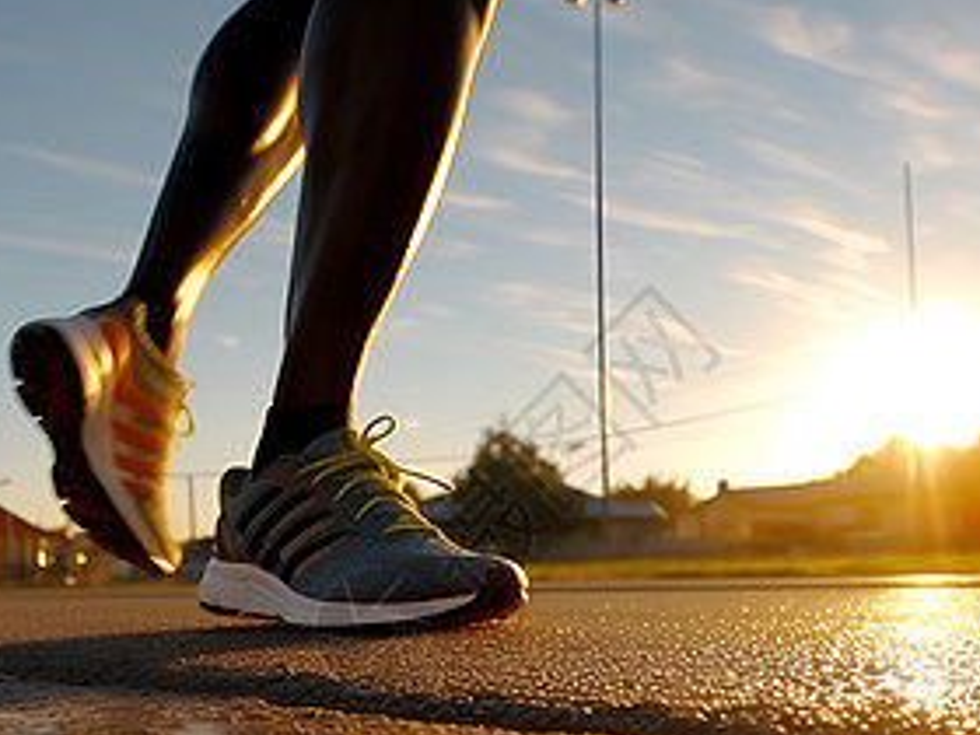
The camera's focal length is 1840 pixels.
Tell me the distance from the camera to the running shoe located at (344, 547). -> Approximately 1.52 meters.
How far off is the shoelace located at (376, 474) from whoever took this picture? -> Around 1.57 meters.
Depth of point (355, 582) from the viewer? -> Looks like 1.47 meters.
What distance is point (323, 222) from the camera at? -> I'd say 1.52 meters.
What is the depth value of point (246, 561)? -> 1.63 meters, roughly.
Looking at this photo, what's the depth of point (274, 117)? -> Around 1.79 meters.
